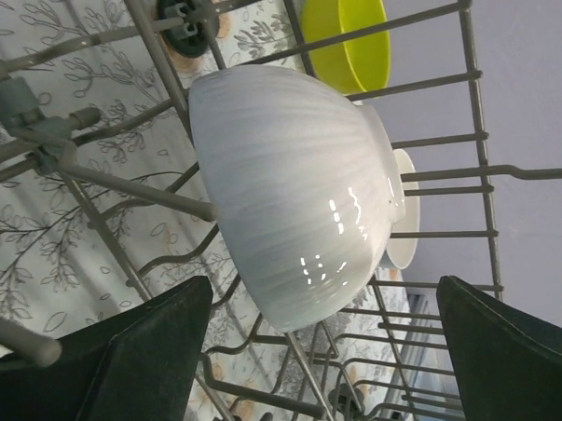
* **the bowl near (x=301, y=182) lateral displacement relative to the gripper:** Left by 8 millimeters.
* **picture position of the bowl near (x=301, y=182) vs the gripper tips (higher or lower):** Higher.
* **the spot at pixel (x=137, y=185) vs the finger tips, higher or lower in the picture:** Higher.
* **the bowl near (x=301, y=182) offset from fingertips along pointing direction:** 15 millimeters.
